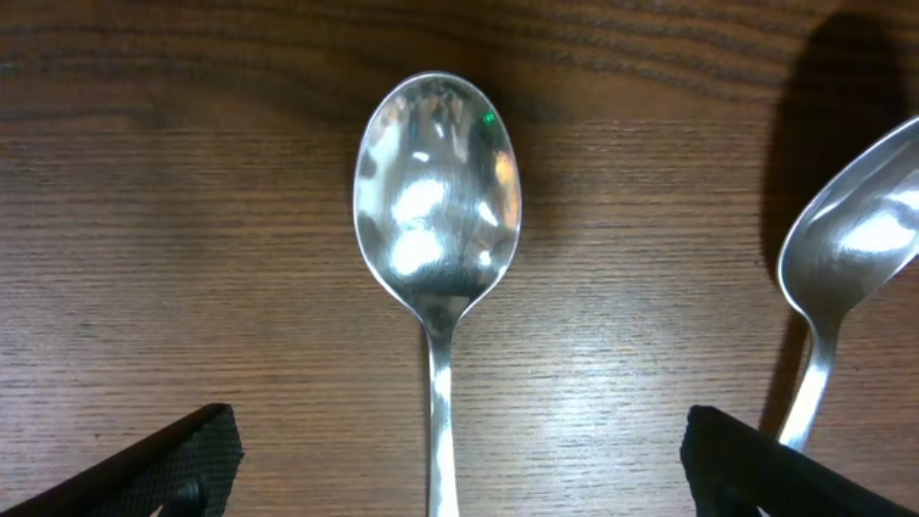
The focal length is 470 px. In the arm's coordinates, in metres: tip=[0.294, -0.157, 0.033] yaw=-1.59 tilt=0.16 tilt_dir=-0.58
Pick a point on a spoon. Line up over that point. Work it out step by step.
Spoon: pixel (850, 246)
Going straight down, the gripper lands at: (443, 338)
Gap right in the image ≈ 0.105 m
Gap up in the image ≈ 0.029 m
Image right, in the arm's axes = (cos(yaw), sin(yaw)) = (cos(-1.59), sin(-1.59)) = (-0.019, -1.000)
Image up, in the arm's axes = (-sin(yaw), cos(yaw)) = (1.000, -0.019)
Move = gap right × image right + gap up × image up = 0.105 × (-0.019, -1.000) + 0.029 × (1.000, -0.019) = (0.027, -0.106) m
New position = tip + move = (0.294, -0.157) + (0.027, -0.106) = (0.321, -0.263) m
Length of the move = √(0.027² + (-0.106)²) = 0.109 m
Lined up before moving (within 0.02 m)? 0.109 ≥ 0.02, so no
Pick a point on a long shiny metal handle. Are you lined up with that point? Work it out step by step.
Long shiny metal handle: pixel (441, 466)
Going straight down, the gripper lands at: (443, 338)
Gap right in the image ≈ 0.000 m
Gap up in the image ≈ -0.047 m
Image right, in the arm's axes = (cos(yaw), sin(yaw)) = (cos(-1.59), sin(-1.59)) = (-0.019, -1.000)
Image up, in the arm's axes = (-sin(yaw), cos(yaw)) = (1.000, -0.019)
Move = gap right × image right + gap up × image up = 0.000 × (-0.019, -1.000) + (-0.047) × (1.000, -0.019) = (-0.047, 0.001) m
New position = tip + move = (0.294, -0.157) + (-0.047, 0.001) = (0.247, -0.156) m
Length of the move = √((-0.047)² + 0.001²) = 0.047 m
Lined up (within 0.02 m)? 0.047 ≥ 0.02, so no
